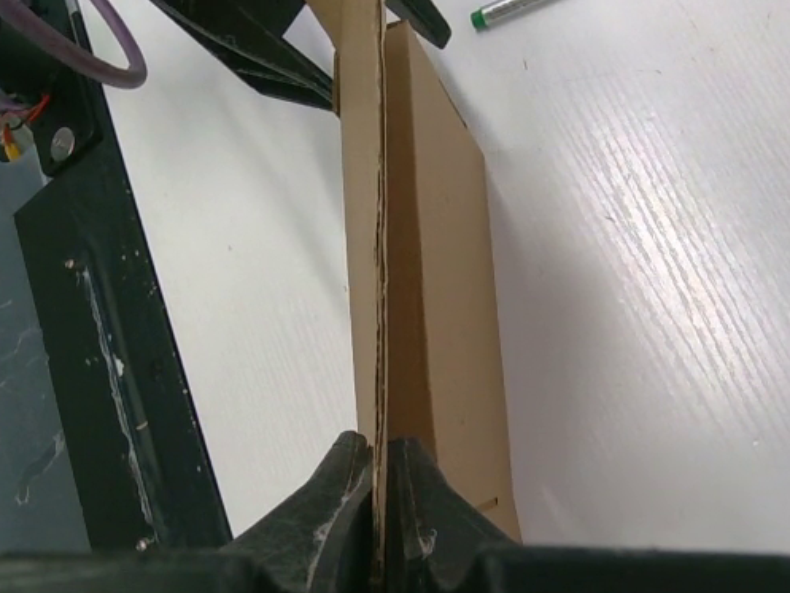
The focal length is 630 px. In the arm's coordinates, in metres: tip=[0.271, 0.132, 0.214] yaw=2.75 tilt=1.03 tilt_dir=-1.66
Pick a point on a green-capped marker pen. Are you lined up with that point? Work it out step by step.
Green-capped marker pen: at (485, 18)
Spot straight below the gripper: (556, 439)
Offset right in the image ≈ -0.034 m
Offset up in the image ≈ 0.245 m
Image right, in the arm's axes = (cos(yaw), sin(yaw)) = (cos(2.75), sin(2.75)) = (-0.924, 0.382)
Image up, in the arm's axes = (-sin(yaw), cos(yaw)) = (-0.382, -0.924)
Move = offset right · image right + offset up · image up = -0.034 · (-0.924, 0.382) + 0.245 · (-0.382, -0.924) = (-0.062, -0.239) m
Goal = tip + move = (0.271, 0.132) + (-0.062, -0.239) = (0.209, -0.107) m
Distance to move = √((-0.062)² + (-0.239)²) = 0.247 m
Lined up (within 0.02 m)? 0.247 ≥ 0.02, so no
